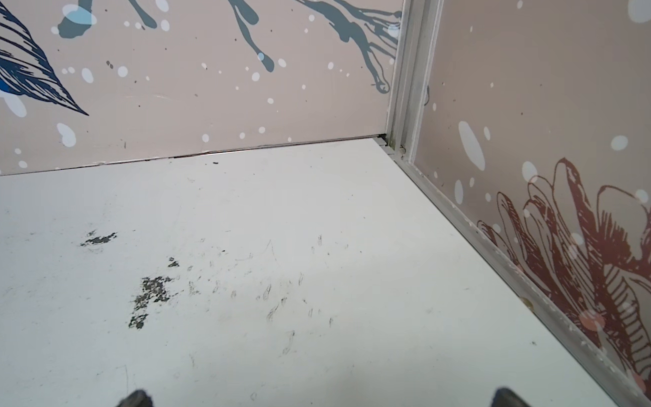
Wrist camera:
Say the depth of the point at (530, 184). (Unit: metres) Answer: 0.329 m
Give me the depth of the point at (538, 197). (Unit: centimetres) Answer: 32.1 cm
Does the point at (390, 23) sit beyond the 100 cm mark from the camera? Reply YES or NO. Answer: NO
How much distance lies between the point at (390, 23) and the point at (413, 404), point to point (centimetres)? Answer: 43.8 cm
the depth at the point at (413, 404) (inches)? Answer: 8.0 in
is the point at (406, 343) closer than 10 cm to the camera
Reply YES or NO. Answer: NO
